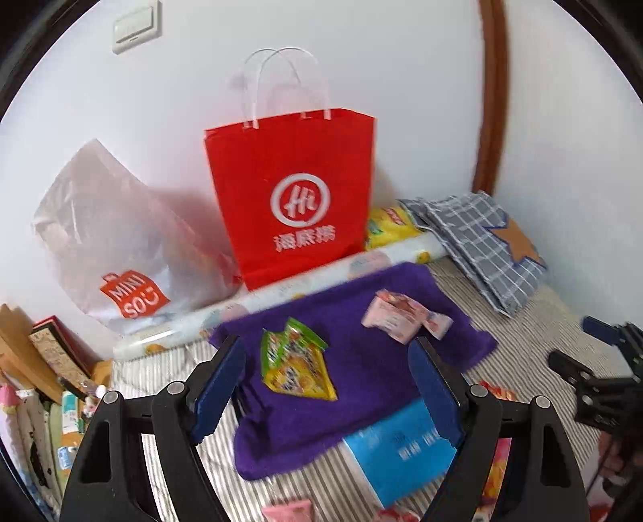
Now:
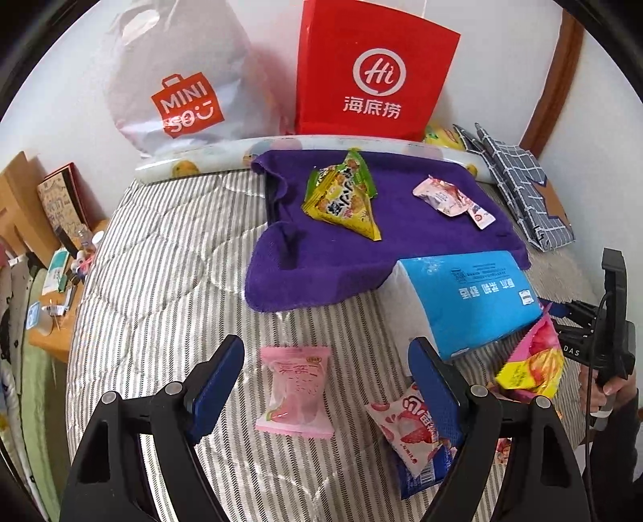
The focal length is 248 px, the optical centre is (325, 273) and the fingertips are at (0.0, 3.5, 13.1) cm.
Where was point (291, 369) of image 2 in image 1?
[284, 520]
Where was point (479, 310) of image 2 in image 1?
[419, 465]
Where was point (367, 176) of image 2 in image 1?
[312, 336]
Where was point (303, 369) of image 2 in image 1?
[292, 519]
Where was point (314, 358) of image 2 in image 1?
[299, 508]
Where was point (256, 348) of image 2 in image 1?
[259, 505]
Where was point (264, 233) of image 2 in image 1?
[237, 430]
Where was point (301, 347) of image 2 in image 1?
[288, 502]
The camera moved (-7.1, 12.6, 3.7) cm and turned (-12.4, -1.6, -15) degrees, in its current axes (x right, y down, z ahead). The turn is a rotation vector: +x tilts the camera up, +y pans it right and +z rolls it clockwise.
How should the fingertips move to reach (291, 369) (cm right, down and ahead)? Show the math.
In image 1: (284, 520)
Lens distortion: too large to triangulate
Depth by eye: about 16.5 cm
Right of the camera: about -2.4 cm
Down from the camera: about 6.8 cm
Offset = (right, down, depth) - fingertips = (-2.4, 6.8, 16.5) - (0.0, 3.5, 13.1) = (-2.4, 3.3, 3.4) cm
Would closing now pinch that exact spot? no
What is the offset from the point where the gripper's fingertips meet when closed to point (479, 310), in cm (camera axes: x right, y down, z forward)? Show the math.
In image 1: (419, 465)
Lens distortion: too large to triangulate
Depth by eye: about 16.6 cm
Right of the camera: about 12.1 cm
Down from the camera: about 3.0 cm
Offset = (right, down, depth) - fingertips = (12.1, 3.0, 16.6) - (0.0, 3.5, 13.1) = (12.1, -0.5, 3.5) cm
Would closing now pinch that exact spot? no
